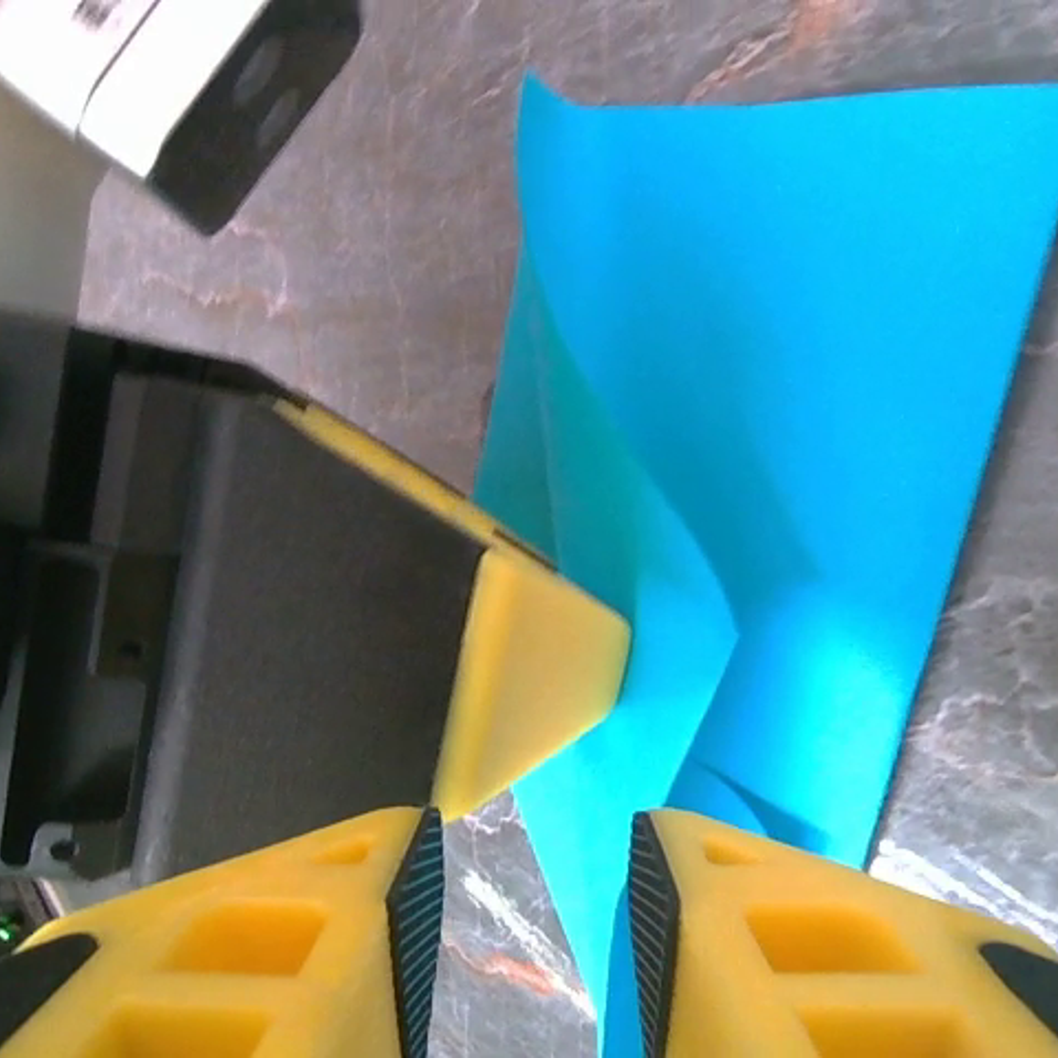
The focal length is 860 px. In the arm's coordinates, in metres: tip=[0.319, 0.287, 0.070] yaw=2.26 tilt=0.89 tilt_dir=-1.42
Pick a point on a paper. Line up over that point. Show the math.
Paper: at (774, 298)
Where the gripper would land: (785, 747)
Error right in the picture ≈ -0.001 m
Error up in the picture ≈ 0.067 m
Picture right, in the arm's axes = (cos(yaw), sin(yaw)) = (cos(2.26), sin(2.26)) = (-0.636, 0.772)
Picture up, in the arm's axes = (-sin(yaw), cos(yaw)) = (-0.772, -0.636)
Move = error right × picture right + error up × picture up = -0.001 × (-0.636, 0.772) + 0.067 × (-0.772, -0.636) = (-0.051, -0.043) m
New position = tip + move = (0.319, 0.287) + (-0.051, -0.043) = (0.268, 0.244) m
Length of the move = √((-0.051)² + (-0.043)²) = 0.067 m
Lined up before moving (within 0.02 m)? 0.067 ≥ 0.02, so no
